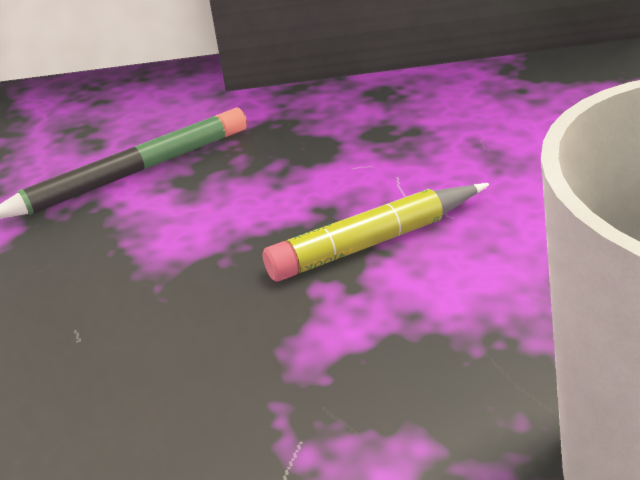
> camera to the marker at 363,230 distance pls
(Unit: centimetres) Format: JSON
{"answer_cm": 26.5}
> I want the one farther from the camera, the pen at 122,164 or the surface at 553,239. Format: JSON
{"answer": "pen at 122,164"}
> Who is nearer to the camera, the surface at 134,14 or the surface at 562,315? Format: JSON
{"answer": "surface at 562,315"}
> Estimate how far from the lens the surface at 415,198 is. (Unit: centimetres) Format: JSON
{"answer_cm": 27.4}
